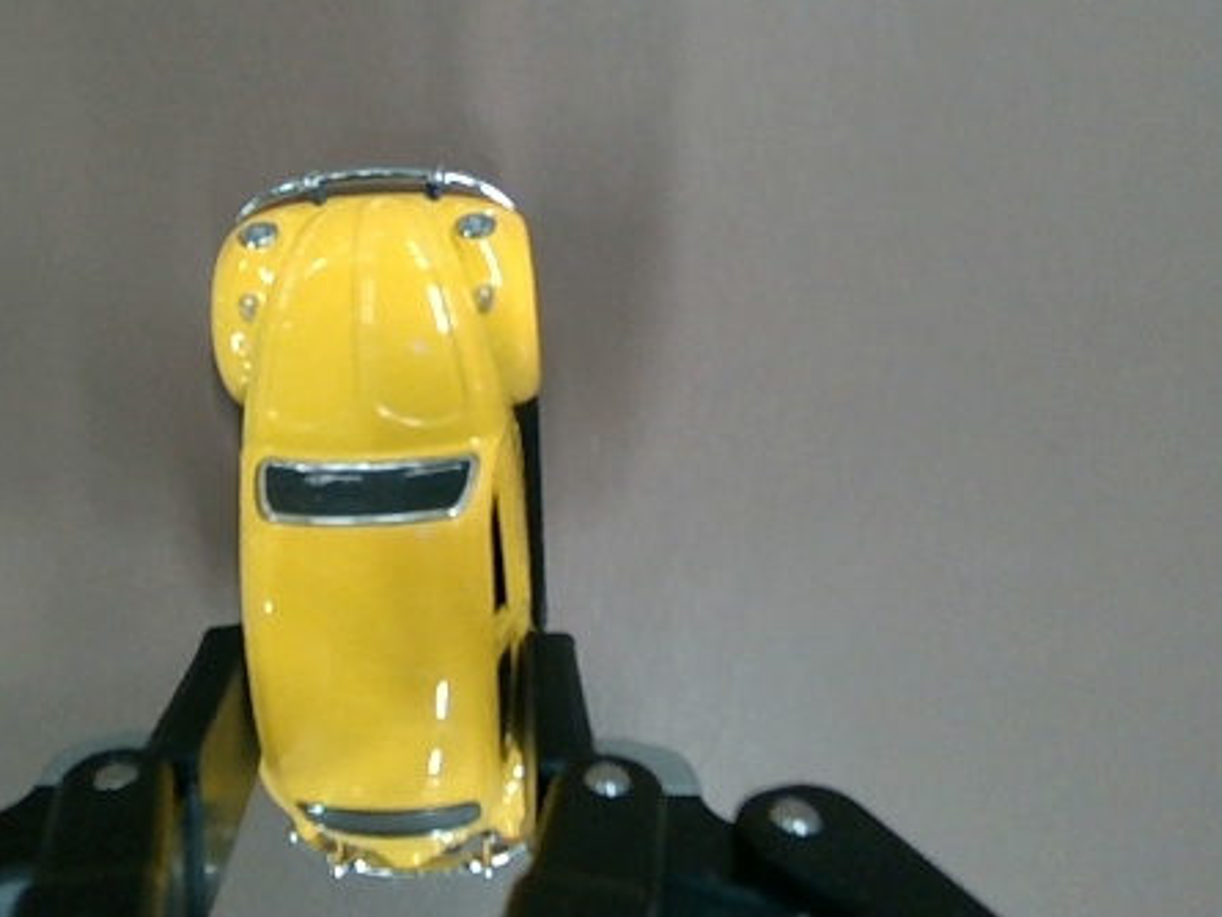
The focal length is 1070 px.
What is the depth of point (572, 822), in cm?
10.8
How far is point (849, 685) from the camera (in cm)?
17.5
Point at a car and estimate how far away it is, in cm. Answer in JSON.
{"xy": [377, 498], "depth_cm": 12.9}
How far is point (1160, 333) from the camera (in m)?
0.167
